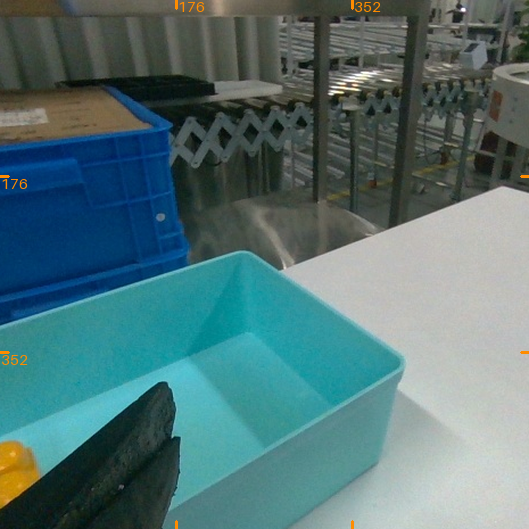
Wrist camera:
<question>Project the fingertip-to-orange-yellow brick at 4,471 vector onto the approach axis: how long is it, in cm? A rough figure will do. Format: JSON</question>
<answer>{"estimate_cm": 13}</answer>
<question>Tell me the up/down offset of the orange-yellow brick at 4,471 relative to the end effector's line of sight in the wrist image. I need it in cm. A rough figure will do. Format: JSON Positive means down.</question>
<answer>{"down_cm": 20}</answer>
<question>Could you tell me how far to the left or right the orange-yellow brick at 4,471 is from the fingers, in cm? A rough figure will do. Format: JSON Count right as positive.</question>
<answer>{"right_cm": -23}</answer>
